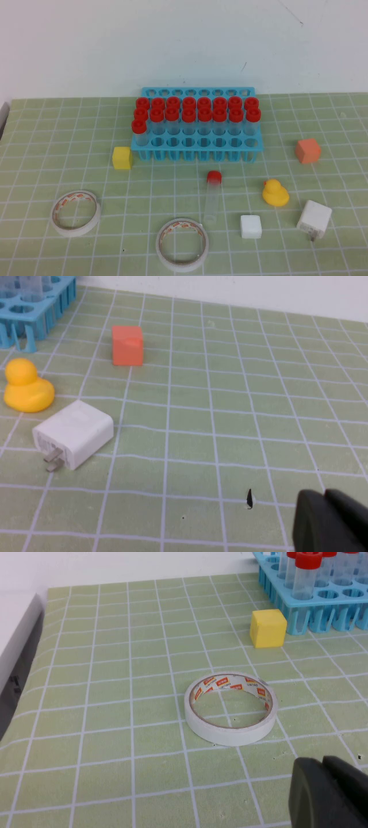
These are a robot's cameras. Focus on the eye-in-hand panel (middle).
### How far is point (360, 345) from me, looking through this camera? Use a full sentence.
From the viewpoint of this photo, point (360, 345) is 56.7 centimeters away.

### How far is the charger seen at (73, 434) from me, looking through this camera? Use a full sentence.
From the viewpoint of this photo, the charger seen at (73, 434) is 30.2 centimeters away.

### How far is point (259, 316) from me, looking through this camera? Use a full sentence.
From the viewpoint of this photo, point (259, 316) is 60.1 centimeters away.

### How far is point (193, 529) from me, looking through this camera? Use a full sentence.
From the viewpoint of this photo, point (193, 529) is 27.9 centimeters away.

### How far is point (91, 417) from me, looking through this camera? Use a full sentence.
From the viewpoint of this photo, point (91, 417) is 32.1 centimeters away.

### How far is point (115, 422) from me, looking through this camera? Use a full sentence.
From the viewpoint of this photo, point (115, 422) is 36.1 centimeters away.

